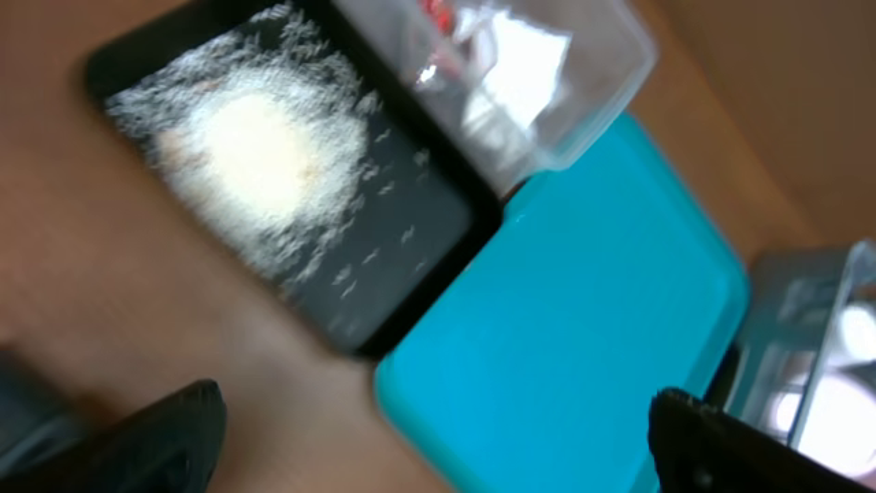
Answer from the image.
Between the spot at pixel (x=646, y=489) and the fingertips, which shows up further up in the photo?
The fingertips.
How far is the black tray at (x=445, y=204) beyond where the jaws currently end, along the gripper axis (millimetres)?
Approximately 306 millimetres.
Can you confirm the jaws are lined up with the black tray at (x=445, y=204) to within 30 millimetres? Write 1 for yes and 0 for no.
0
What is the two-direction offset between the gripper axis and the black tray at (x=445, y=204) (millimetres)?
5 millimetres to the right / 69 millimetres down.
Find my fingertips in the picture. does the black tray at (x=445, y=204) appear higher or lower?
Higher.
